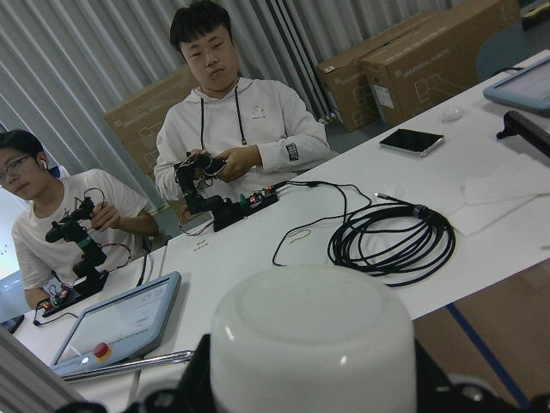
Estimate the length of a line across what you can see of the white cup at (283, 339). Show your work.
Real size ≈ 5.9 cm
Edge pixels: (210, 339), (413, 339)
Apparent size = 413 - 210 = 203 px
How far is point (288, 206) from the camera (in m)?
1.031
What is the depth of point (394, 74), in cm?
241.1
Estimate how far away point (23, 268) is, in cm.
147.5
